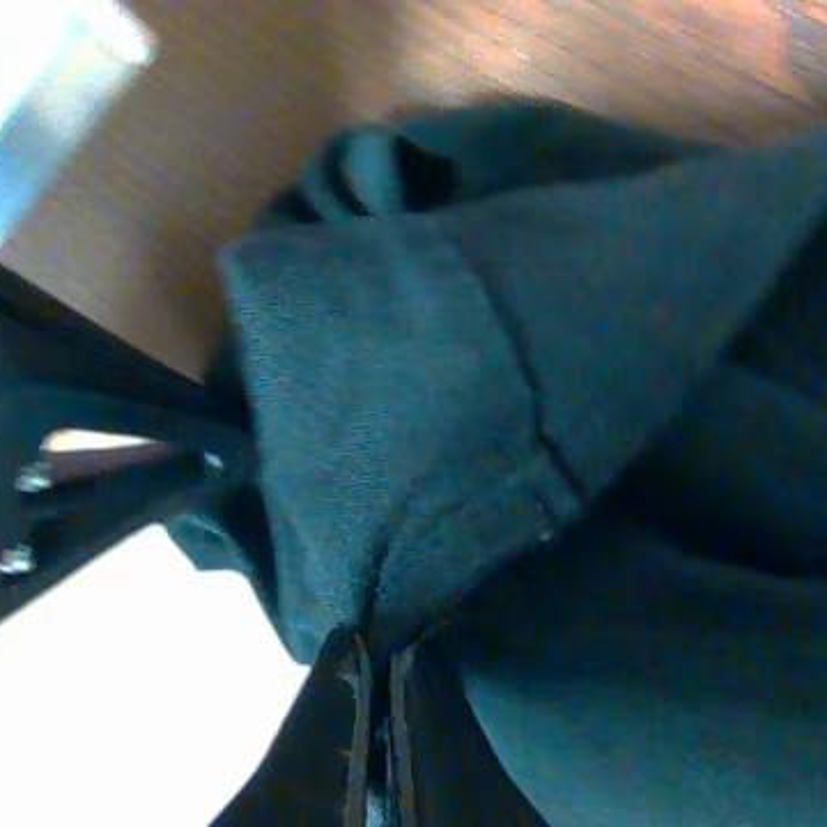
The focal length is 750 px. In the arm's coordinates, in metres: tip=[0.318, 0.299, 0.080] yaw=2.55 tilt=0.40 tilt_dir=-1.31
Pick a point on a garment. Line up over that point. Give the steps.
Garment: at (701, 554)
Spot straight below the gripper: (499, 495)
Error right in the picture ≈ 0.043 m
Error up in the picture ≈ 0.001 m
Picture right, in the arm's axes = (cos(yaw), sin(yaw)) = (cos(2.55), sin(2.55)) = (-0.830, 0.558)
Picture up, in the arm's axes = (-sin(yaw), cos(yaw)) = (-0.558, -0.830)
Move = error right · picture right + error up · picture up = 0.043 · (-0.830, 0.558) + 0.001 · (-0.558, -0.830) = (-0.036, 0.023) m
Goal = tip + move = (0.318, 0.299) + (-0.036, 0.023) = (0.282, 0.322) m
Distance to move = √((-0.036)² + 0.023²) = 0.043 m
Already lined up (within 0.02 m)? 0.043 ≥ 0.02, so no
